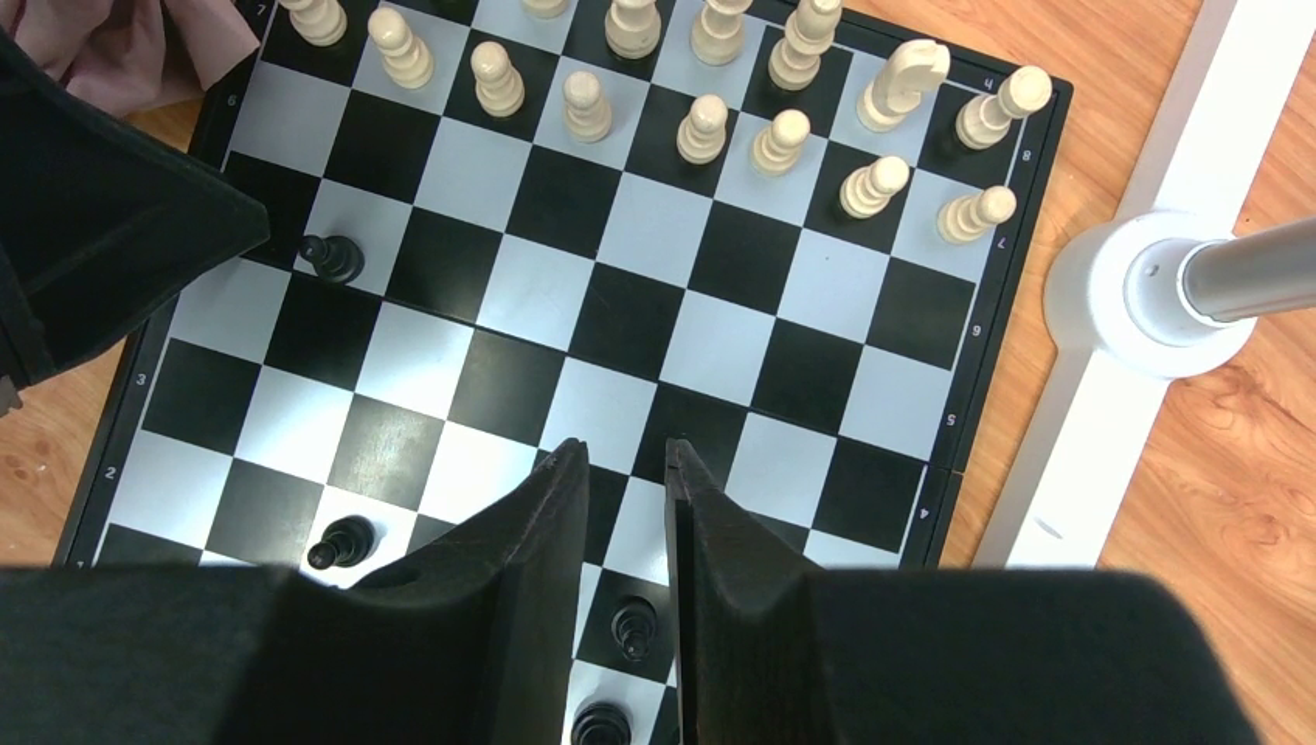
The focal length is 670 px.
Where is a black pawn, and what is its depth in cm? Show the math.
Location: (331, 255)
Endpoints: (306, 259), (363, 259)
Apparent size = 363 − 306 = 57 px
True size ≈ 1.8 cm
Distance = focal length × true size ÷ apparent size = 670 × 1.8 ÷ 57 = 21.2 cm
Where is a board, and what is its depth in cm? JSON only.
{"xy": [615, 295], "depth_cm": 22.3}
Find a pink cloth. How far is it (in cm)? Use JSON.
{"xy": [134, 53], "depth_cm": 19.8}
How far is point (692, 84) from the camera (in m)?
0.23
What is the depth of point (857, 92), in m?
0.23
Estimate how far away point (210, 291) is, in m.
0.22
